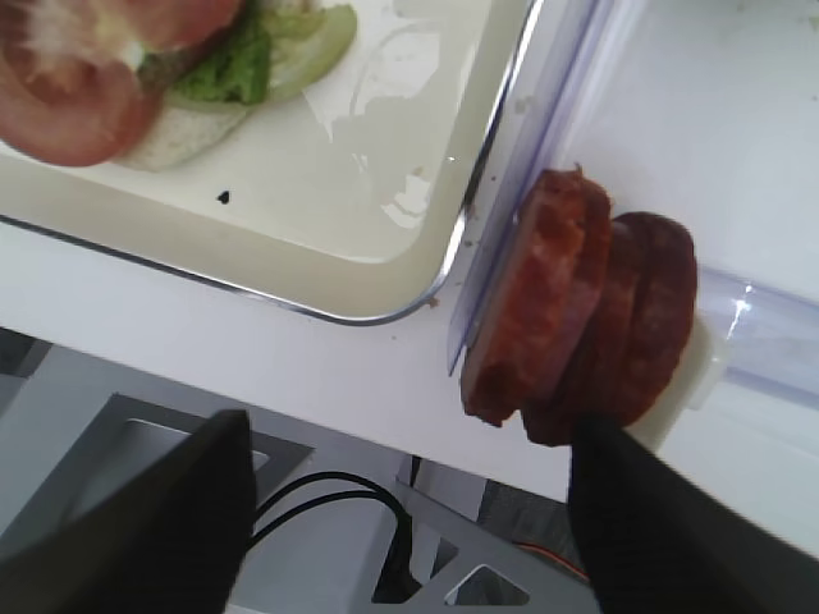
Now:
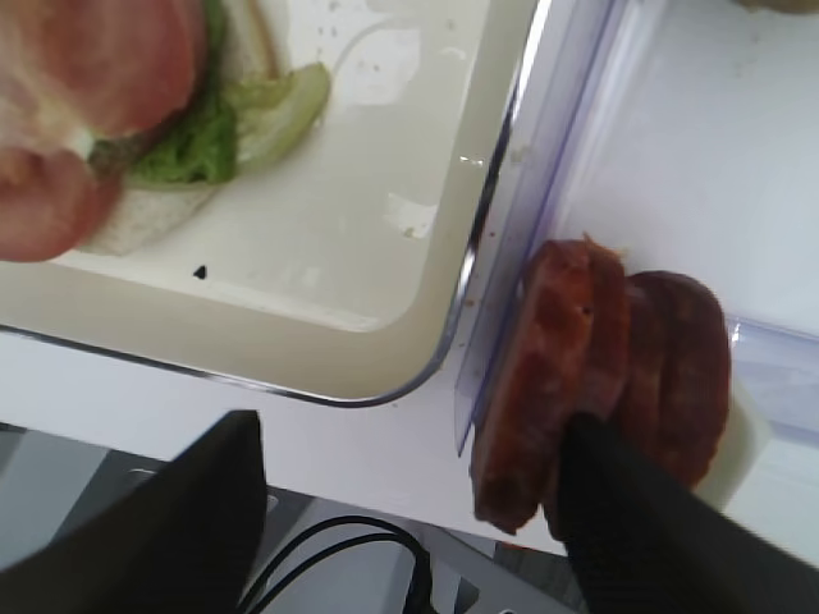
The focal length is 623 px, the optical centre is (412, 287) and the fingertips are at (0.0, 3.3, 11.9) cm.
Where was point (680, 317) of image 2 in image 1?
[656, 245]
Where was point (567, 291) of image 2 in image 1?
[562, 207]
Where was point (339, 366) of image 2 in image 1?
[345, 290]
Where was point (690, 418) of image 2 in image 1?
[658, 330]
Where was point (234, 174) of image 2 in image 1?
[266, 98]
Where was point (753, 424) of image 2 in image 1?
[711, 338]
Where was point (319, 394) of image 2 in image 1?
[325, 310]
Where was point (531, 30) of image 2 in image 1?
out of view
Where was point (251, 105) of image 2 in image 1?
[285, 35]
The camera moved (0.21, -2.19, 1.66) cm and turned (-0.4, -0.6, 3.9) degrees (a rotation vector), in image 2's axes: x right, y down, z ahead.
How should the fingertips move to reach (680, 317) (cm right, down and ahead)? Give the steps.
Match in image 1: (656, 245)
Lens distortion: small
Corrected for the turn = (656, 245) rotated by (0.4, 0.6, -3.9) degrees = (660, 224)
Disparity in y = 224 − 317 = -93 px
Pixels from centre = 224 − 287 = -63 px
Depth = (focal length × move down − pixels from centre × move ahead) / disparity = (623 × (-2.19) − (-63) × 1.66) / (-93) = (-1364.37 − (-104.58)) / (-93) = -1259.79 / (-93) = 13.5 cm
Right of the camera = (x − centre x) × depth / focal length = (680 − 412) × 13.5 / 623 = 5.8 cm
Down from the camera = (y − centre y) × depth / focal length = (317 − 287) × 13.5 / 623 = 0.7 cm
From the fingertips = (right, down, depth) − fingertips = (5.8, 0.7, 13.5) − (0.0, 3.3, 11.9) = (5.8, -2.6, 1.6) cm
Between the fingers? no
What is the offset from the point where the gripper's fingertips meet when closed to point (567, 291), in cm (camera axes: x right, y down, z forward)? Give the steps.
Match in image 1: (562, 207)
Lens distortion: small
Corrected for the turn = (562, 207) rotated by (0.4, 0.6, -3.9) degrees = (563, 192)
Disparity in y = 192 − 291 = -99 px
Pixels from centre = 192 − 287 = -95 px
Depth = (focal length × move down − pixels from centre × move ahead) / disparity = (623 × (-2.19) − (-95) × 1.66) / (-99) = (-1364.37 − (-157.7)) / (-99) = -1206.67 / (-99) = 12.2 cm
Right of the camera = (x − centre x) × depth / focal length = (567 − 412) × 12.2 / 623 = 3.0 cm
Down from the camera = (y − centre y) × depth / focal length = (291 − 287) × 12.2 / 623 = 0.1 cm
From the fingertips = (right, down, depth) − fingertips = (3.0, 0.1, 12.2) − (0.0, 3.3, 11.9) = (3.0, -3.2, 0.3) cm
Between the fingers? no
